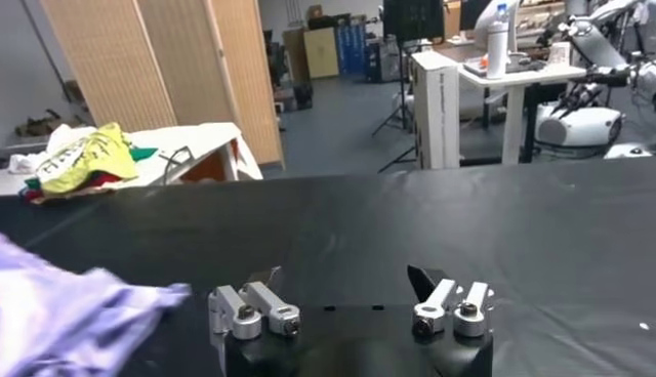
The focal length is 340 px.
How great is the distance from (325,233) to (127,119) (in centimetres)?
236.8

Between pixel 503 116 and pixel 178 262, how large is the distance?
3.455 m

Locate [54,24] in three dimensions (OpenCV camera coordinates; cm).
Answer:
(-163.4, -101.0, 198.4)

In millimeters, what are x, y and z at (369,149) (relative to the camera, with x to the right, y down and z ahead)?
(366, -422, 3147)

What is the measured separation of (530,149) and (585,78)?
3.394ft

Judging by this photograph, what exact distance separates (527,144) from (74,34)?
2.940 metres

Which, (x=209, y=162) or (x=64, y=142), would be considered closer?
(x=64, y=142)

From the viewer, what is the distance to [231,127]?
51.41 inches

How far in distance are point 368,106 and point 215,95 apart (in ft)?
9.018

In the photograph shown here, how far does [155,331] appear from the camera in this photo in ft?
1.252

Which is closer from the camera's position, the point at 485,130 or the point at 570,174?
the point at 570,174

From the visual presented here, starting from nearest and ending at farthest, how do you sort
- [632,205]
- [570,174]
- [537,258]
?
1. [537,258]
2. [632,205]
3. [570,174]

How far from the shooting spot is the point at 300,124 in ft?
14.129

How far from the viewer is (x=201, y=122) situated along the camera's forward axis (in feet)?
7.836

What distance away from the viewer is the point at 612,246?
1.280 ft

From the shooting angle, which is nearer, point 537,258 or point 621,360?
point 621,360

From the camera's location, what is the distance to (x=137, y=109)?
7.619ft

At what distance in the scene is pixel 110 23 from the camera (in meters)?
2.071

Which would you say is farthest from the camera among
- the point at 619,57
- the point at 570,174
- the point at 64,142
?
the point at 619,57

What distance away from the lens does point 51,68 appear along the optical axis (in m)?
3.607

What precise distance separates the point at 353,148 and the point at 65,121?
3010mm

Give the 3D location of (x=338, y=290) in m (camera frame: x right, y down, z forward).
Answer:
(0.010, 0.113, 0.398)

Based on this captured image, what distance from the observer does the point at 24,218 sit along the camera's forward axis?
0.758 m
